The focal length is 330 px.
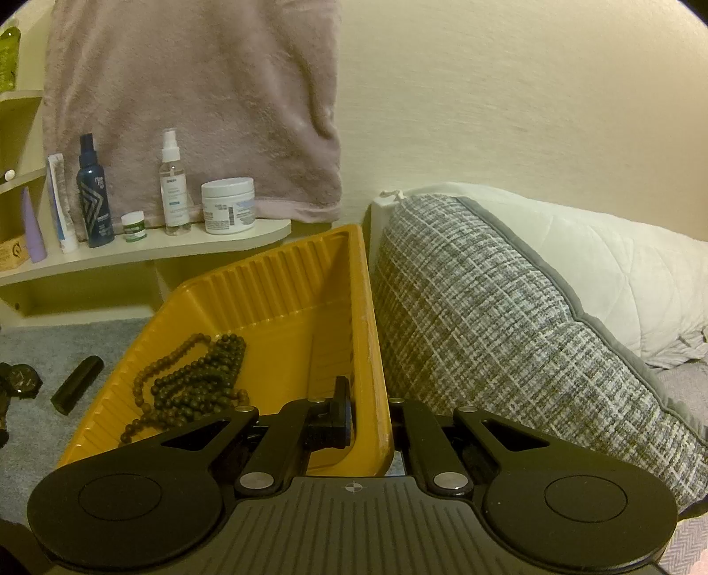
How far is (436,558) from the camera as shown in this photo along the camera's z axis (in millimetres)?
37

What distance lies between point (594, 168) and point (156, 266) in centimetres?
78.1

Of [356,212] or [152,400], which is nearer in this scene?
[152,400]

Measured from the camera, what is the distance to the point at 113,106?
0.28 meters

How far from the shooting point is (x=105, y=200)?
321 millimetres

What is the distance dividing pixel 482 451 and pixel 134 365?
0.763 feet

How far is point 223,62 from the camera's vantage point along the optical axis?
28.9 centimetres

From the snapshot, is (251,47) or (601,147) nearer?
(251,47)

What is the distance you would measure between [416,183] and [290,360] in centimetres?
34.7

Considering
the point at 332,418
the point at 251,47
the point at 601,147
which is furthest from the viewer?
the point at 601,147

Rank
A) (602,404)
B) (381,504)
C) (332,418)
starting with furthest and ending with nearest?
(602,404) → (332,418) → (381,504)

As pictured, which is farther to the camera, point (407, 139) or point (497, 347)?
point (407, 139)

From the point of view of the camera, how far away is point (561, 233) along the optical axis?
35.7 centimetres

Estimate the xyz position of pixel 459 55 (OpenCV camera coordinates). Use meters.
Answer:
(0.155, -0.376, 0.373)

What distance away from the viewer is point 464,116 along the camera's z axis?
0.43 meters

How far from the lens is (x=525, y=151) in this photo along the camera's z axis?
0.47m

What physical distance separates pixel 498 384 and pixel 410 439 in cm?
13.8

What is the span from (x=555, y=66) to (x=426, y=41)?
0.26 m

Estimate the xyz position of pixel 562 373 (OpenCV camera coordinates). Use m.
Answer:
(0.121, 0.040, 0.163)

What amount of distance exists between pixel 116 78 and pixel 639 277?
81.7 centimetres

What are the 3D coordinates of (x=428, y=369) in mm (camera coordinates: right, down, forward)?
(53, 47, 234)

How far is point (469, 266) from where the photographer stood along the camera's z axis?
0.786 feet

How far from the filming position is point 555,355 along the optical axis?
172 millimetres
